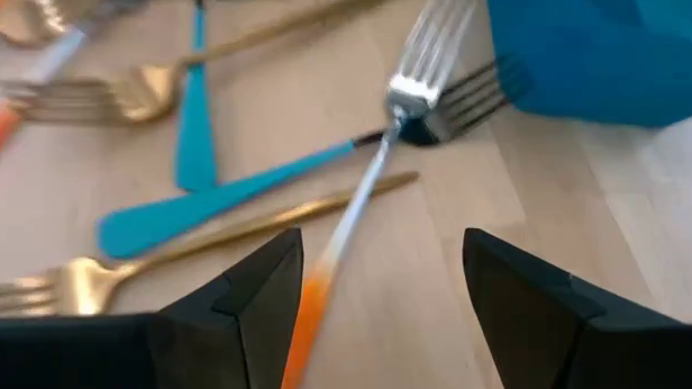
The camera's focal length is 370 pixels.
Comparing the spot at (656, 259) with the blue plastic tray seen at (607, 46), the nearer to the camera is the blue plastic tray seen at (607, 46).
Of the spot at (376, 364) and the spot at (580, 292), the camera is closer to the spot at (580, 292).
Measured in 3D, the distance from the spot at (656, 259) to the blue plastic tray seen at (607, 46) is 0.106 meters.
From where the picture was taken, the spot at (120, 82) is about 0.166 meters away.
The spot at (626, 147) is at a depth of 0.200 meters.
The depth of the spot at (485, 32) is 0.214 meters.
